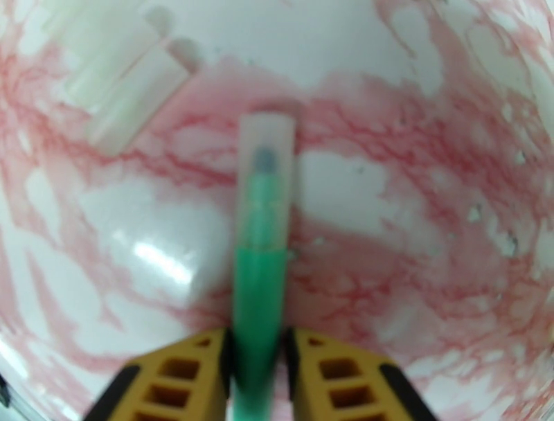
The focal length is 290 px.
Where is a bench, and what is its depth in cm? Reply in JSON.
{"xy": [416, 208], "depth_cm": 8.4}
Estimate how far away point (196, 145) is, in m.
0.086
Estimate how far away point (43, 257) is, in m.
0.096
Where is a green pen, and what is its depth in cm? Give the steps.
Location: (260, 297)
Endpoints: (233, 265), (287, 268)
Size in the image = sqrt((287 - 233)^2 + (268 - 265)^2) = 54 px
Real size ≈ 1.5 cm
Depth = focal length * real size / size in the image = 290 * 1.5 / 54 = 8.1 cm
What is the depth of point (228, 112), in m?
0.084
